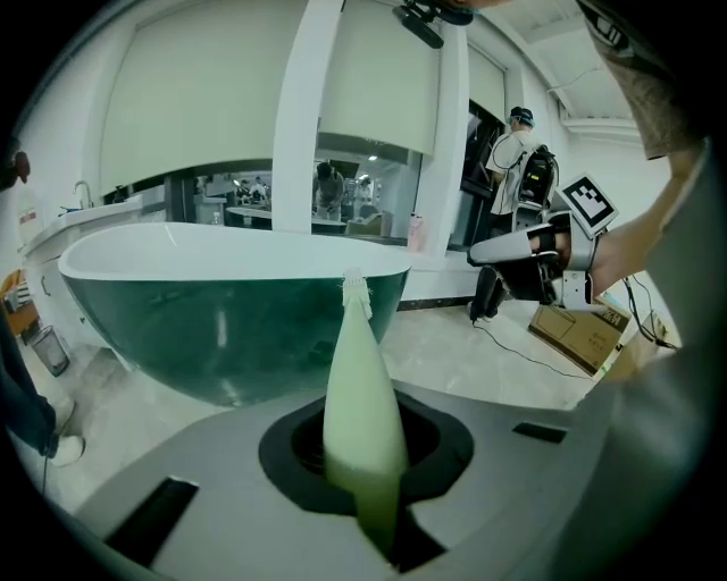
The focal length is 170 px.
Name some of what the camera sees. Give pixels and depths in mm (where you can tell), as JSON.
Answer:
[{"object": "tub", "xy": [226, 305], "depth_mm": 282}, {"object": "handle", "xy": [361, 420]}]

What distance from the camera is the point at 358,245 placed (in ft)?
2.852

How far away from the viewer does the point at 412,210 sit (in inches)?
52.49

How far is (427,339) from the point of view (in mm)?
986

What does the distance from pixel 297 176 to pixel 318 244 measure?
361 mm

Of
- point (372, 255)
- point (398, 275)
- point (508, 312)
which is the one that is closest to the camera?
point (398, 275)

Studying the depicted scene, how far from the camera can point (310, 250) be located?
2.743 ft

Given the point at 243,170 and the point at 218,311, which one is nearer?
the point at 218,311

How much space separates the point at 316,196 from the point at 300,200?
1.279ft

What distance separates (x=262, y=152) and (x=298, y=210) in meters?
0.431

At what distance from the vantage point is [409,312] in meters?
1.244

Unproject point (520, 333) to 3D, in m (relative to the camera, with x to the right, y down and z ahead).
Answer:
(1.285, 0.346, 1.096)

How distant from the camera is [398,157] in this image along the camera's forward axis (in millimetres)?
1111

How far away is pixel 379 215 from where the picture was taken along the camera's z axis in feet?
4.288

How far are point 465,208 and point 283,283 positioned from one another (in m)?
1.962

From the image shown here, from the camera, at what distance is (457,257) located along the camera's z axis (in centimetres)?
127.9

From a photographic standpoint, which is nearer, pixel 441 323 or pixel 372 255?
pixel 372 255

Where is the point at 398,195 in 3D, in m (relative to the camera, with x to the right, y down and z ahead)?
(0.275, -0.768, 1.262)
